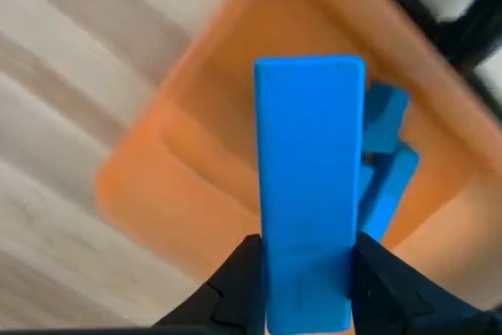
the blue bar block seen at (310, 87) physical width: 23 mm
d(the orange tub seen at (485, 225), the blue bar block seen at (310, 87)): 200 mm
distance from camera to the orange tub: 228 mm
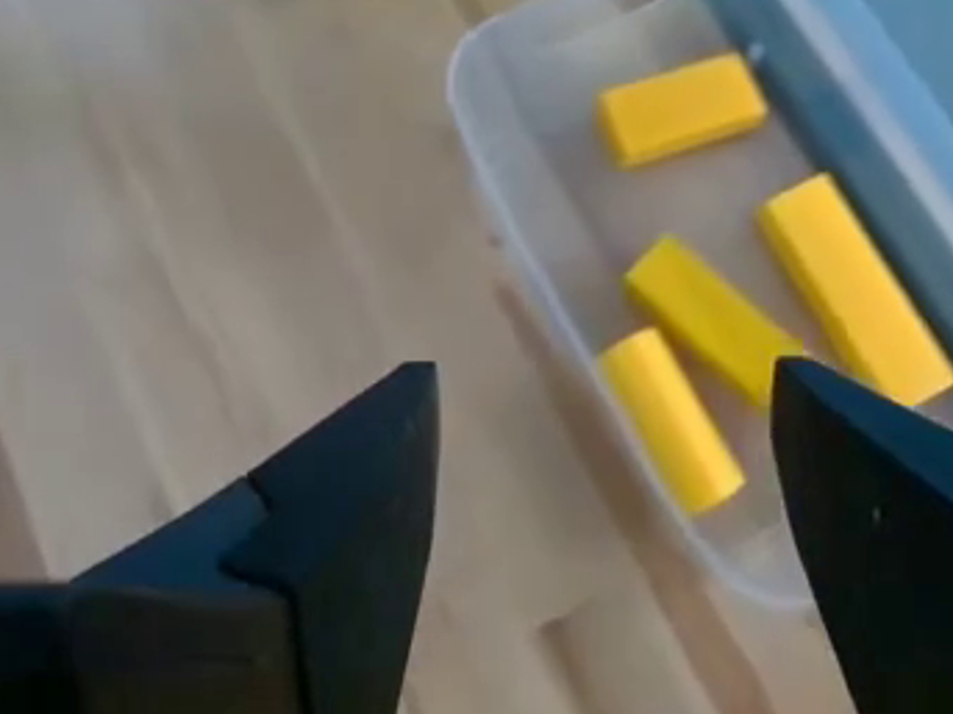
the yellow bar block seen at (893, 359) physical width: 32 mm
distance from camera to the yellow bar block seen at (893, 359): 322 mm
